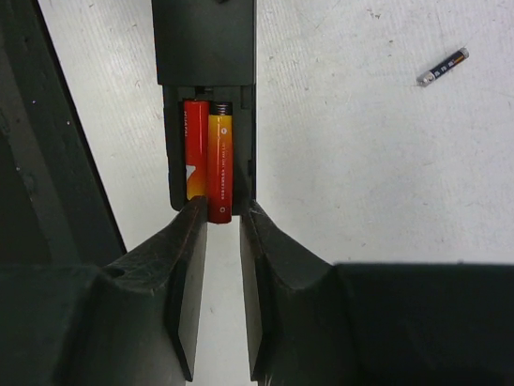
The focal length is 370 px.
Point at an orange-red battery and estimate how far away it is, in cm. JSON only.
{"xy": [219, 183], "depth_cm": 14.7}
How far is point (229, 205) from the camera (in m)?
0.149
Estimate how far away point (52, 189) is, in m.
0.328
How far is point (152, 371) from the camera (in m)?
0.058
